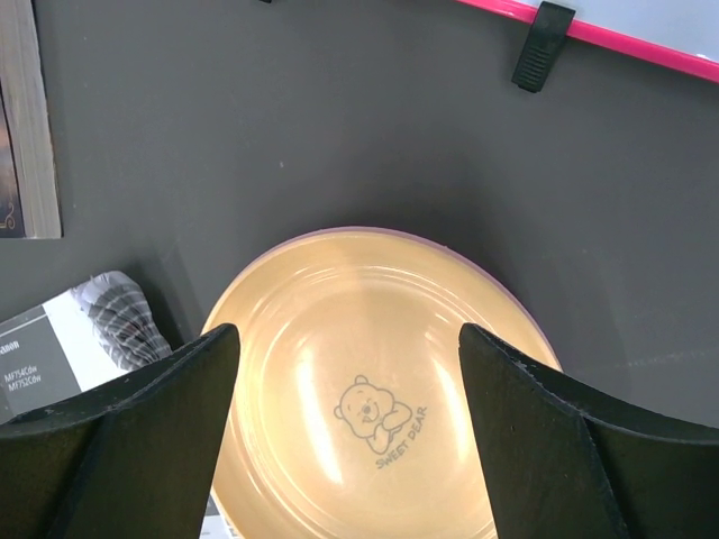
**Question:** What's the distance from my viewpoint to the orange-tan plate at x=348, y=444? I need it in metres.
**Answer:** 0.241 m

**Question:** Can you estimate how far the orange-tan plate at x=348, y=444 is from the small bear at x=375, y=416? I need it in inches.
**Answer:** 0.9 in

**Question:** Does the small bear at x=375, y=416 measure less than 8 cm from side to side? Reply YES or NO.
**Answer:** YES

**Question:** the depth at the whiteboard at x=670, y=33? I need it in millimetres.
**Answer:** 153 mm

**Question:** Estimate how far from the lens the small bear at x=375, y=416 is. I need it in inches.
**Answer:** 9.2 in

